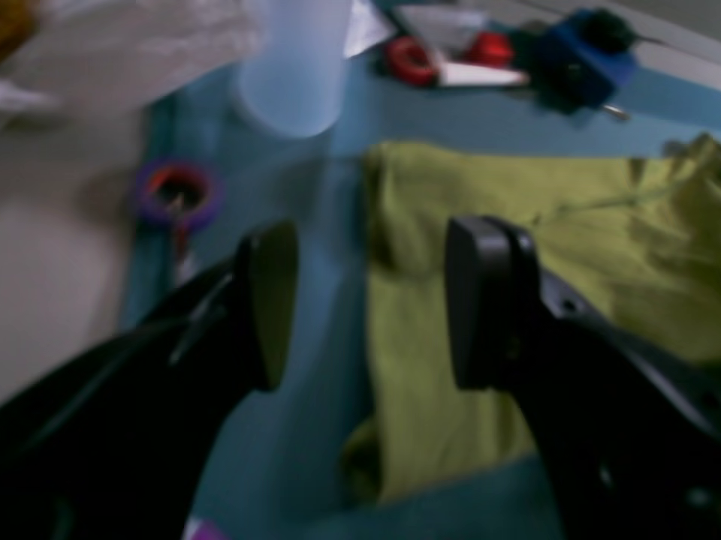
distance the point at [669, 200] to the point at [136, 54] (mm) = 488
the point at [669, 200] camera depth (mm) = 411
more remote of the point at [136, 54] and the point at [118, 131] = point at [118, 131]
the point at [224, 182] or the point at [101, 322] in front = point at [101, 322]
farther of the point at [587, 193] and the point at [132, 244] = point at [587, 193]
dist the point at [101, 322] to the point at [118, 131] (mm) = 130
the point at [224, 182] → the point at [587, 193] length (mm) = 326
